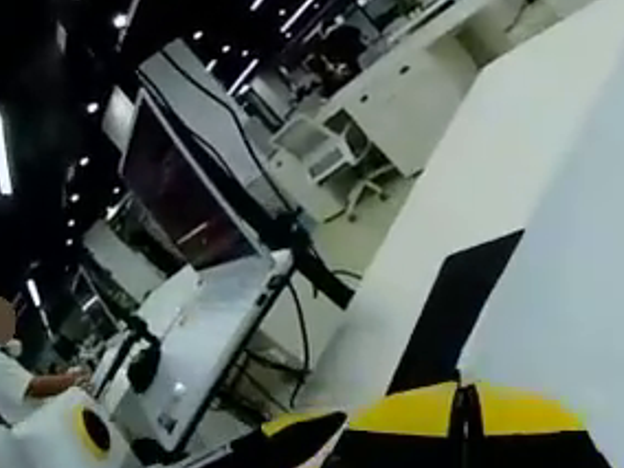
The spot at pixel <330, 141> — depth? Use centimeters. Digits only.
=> 326.3
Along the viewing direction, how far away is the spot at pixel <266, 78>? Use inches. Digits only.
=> 222.5
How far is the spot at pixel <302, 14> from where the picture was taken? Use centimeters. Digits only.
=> 550.5
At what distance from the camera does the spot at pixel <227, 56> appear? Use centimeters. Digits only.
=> 548.6
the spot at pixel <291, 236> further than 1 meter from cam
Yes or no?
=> No
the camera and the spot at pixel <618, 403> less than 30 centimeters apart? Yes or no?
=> Yes
